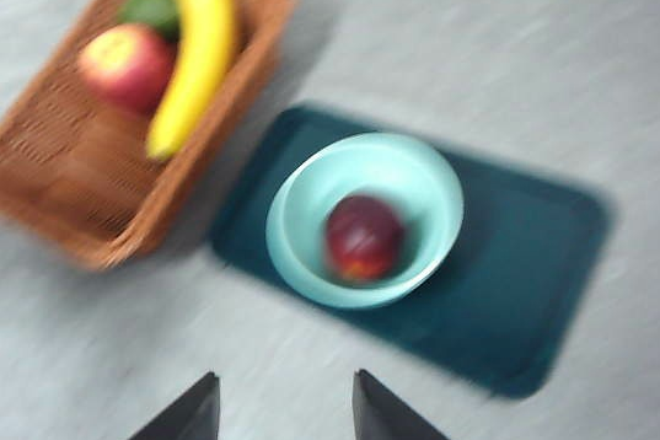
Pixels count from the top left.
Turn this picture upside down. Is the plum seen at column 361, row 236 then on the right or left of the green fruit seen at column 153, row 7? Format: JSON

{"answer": "left"}

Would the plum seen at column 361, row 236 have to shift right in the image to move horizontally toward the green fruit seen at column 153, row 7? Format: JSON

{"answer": "no"}

